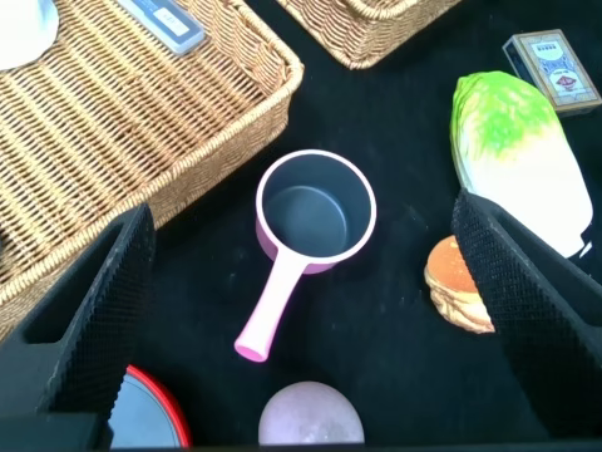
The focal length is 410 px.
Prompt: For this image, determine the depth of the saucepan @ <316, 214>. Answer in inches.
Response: 13.3 in

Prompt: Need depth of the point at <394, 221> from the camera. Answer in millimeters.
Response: 353 mm

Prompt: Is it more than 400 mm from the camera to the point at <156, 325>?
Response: Nope

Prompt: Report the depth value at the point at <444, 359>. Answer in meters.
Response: 0.321 m

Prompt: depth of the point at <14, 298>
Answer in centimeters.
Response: 22.5 cm

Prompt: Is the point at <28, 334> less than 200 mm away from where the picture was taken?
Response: Yep

